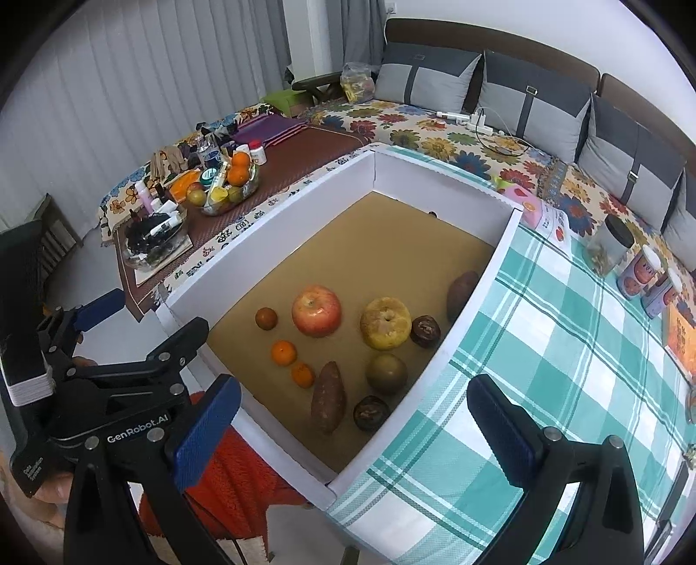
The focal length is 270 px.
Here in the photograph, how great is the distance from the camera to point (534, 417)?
27.4 cm

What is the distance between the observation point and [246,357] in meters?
0.352

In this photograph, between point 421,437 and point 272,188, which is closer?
point 421,437

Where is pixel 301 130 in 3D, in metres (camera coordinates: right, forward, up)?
(-0.219, 0.980, 0.728)

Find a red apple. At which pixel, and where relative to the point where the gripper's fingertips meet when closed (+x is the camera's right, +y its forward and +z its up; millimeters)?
(316,311), offset (-45, 201, 21)

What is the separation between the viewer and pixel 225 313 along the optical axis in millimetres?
393

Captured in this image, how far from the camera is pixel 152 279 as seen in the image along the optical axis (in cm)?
57.5

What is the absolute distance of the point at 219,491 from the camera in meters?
0.258

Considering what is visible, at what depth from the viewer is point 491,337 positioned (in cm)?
34.8

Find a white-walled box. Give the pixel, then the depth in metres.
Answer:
(474, 300), 0.270 metres

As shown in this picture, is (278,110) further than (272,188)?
Yes

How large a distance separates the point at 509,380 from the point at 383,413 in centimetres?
18.3

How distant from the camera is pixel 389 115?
1.039 meters

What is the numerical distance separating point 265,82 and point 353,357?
10.436ft

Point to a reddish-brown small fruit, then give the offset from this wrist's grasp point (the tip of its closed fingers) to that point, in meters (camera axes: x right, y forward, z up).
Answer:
(266, 318), offset (-0.120, 0.231, 0.009)

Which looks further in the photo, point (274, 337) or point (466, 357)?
point (274, 337)

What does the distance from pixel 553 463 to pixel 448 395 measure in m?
0.276

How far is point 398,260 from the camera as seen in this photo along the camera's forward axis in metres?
0.430

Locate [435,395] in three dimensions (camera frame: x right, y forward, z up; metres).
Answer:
(0.105, 0.312, -0.122)

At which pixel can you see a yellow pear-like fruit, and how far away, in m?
[385, 323], 0.315 m

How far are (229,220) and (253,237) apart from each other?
0.380m

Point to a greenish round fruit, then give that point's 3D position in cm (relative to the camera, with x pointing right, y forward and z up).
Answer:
[386, 373], at (3.9, 29.2, -8.4)

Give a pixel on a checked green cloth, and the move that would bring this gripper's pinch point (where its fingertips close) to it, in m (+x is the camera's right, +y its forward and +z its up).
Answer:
(566, 348), offset (0.339, 0.191, -0.042)
